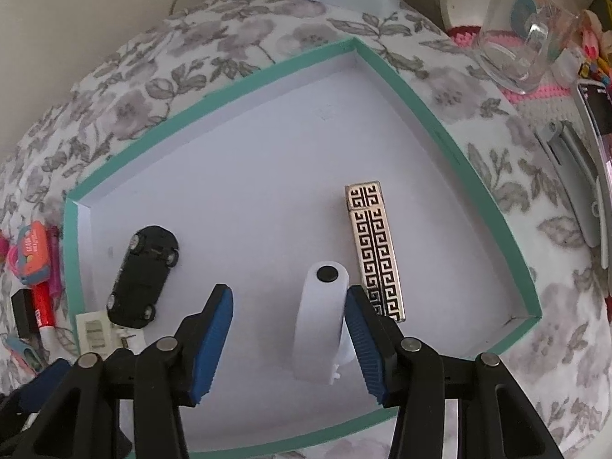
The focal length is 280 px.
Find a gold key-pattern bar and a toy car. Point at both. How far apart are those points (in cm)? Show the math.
Gold key-pattern bar: at (365, 202), depth ≈ 15.2 cm
Toy car: at (150, 255), depth ≈ 16.6 cm
Offset in the image plane ≈ 13.7 cm
Depth offset = 16.6 − 15.2 = 1.4 cm
Distance = √(offset in the image plane² + depth offset²) = √(13.7² + 1.4²) = 13.8 cm
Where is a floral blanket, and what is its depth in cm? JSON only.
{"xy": [239, 31], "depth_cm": 26.4}
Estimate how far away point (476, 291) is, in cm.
13.5
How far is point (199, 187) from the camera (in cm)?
20.1
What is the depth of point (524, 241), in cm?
13.5
